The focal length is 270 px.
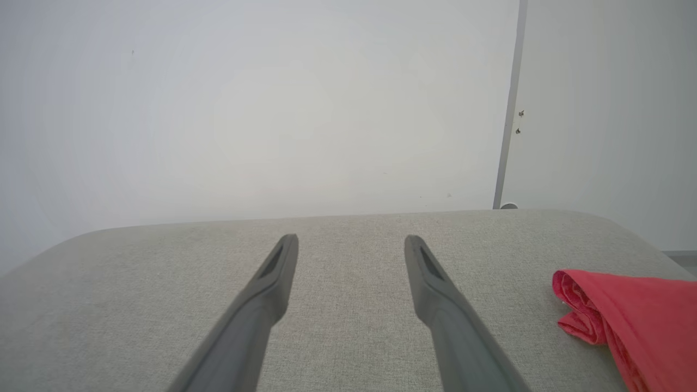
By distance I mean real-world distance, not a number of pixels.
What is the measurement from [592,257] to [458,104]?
345 mm

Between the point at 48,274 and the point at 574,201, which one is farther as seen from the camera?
the point at 574,201

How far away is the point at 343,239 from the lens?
15.49 inches

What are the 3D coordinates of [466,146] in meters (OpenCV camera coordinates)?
(0.254, -0.104, 0.571)

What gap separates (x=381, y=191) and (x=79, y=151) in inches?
28.79

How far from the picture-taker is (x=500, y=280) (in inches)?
11.53

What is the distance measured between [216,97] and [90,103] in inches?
11.47

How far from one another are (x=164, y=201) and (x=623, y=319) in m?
0.834

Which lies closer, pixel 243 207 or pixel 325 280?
pixel 325 280

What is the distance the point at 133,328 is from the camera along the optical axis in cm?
28.8

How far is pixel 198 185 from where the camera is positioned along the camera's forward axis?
0.657 metres

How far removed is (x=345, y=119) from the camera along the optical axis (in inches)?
22.56

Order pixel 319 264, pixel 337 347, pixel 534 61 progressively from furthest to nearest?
pixel 534 61 > pixel 319 264 > pixel 337 347

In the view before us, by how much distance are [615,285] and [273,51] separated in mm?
596

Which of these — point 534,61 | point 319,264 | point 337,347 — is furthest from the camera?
point 534,61

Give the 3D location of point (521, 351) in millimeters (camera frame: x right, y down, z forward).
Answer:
(145, 130, 220)

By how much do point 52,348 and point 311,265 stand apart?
29.8cm

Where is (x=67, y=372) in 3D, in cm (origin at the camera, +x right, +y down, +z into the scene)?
(-27.4, 17.4, 24.9)

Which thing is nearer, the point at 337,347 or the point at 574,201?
the point at 337,347

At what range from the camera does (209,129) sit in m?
0.595

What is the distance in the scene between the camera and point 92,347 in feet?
0.895

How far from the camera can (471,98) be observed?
53.0 cm

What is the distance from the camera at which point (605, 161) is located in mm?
566
